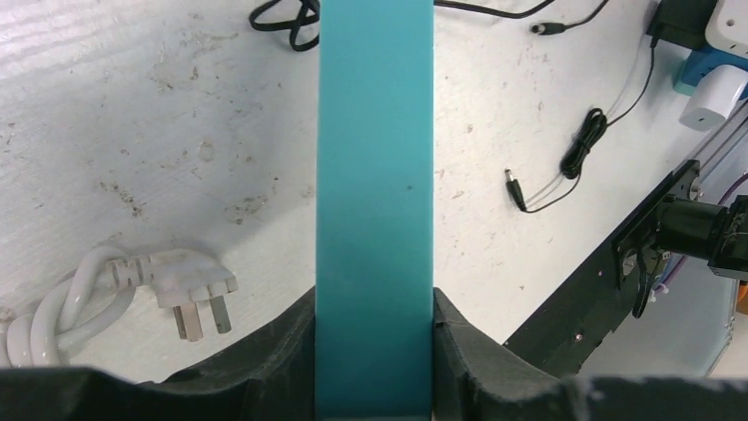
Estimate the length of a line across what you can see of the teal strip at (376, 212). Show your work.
Real span ~ 3.0 cm
Edges: (316, 212), (431, 212)
Apparent span = 431 - 316 = 115 px
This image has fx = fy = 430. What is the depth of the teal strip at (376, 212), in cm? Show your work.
Depth = focal length * real span / apparent span = 430 * 3.0 / 115 = 11.2 cm
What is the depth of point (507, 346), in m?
0.388
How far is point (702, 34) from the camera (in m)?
0.368
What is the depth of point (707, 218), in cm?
45.6
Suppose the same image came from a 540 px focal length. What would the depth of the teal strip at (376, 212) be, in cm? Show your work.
Depth = focal length * real span / apparent span = 540 * 3.0 / 115 = 14.1 cm
